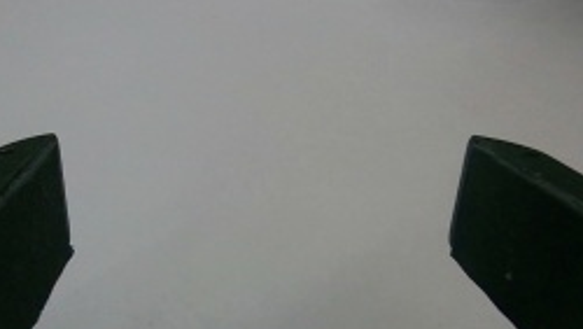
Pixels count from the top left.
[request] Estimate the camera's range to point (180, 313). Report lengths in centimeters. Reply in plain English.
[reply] Point (180, 313) has a depth from the camera of 16.9 centimeters.
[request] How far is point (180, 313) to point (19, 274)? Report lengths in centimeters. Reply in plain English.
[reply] Going straight from point (180, 313) to point (19, 274) covers 9.8 centimeters.
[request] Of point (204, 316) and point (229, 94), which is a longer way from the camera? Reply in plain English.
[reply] Out of point (204, 316) and point (229, 94), the one further from the camera is point (229, 94).
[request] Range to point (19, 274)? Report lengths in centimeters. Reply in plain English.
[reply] By my estimate, point (19, 274) is 7.7 centimeters from the camera.
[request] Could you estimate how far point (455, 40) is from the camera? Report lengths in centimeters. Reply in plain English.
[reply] Point (455, 40) has a depth from the camera of 32.7 centimeters.
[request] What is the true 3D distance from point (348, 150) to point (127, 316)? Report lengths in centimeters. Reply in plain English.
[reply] The distance separating point (348, 150) and point (127, 316) is roughly 12.6 centimeters.
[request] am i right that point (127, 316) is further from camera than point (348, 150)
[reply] no
